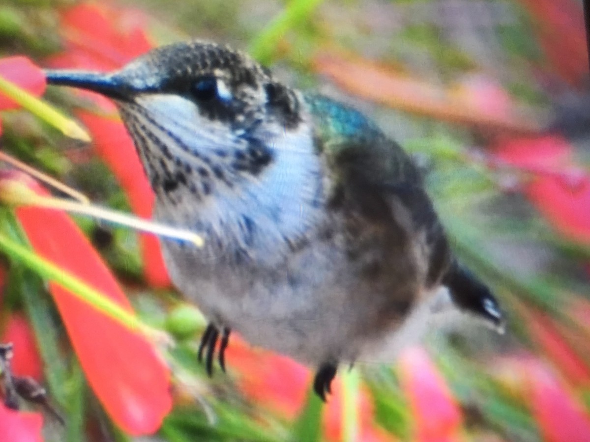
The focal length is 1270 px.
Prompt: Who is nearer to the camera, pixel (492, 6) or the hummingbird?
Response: the hummingbird

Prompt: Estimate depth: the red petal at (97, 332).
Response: 16.4 centimeters

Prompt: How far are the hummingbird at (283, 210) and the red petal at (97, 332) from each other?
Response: 2.9 centimeters

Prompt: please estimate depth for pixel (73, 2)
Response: 17.1 centimeters

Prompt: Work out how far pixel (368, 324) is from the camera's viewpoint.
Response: 17.8 centimeters

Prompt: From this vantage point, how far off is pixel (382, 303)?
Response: 17.8 centimeters

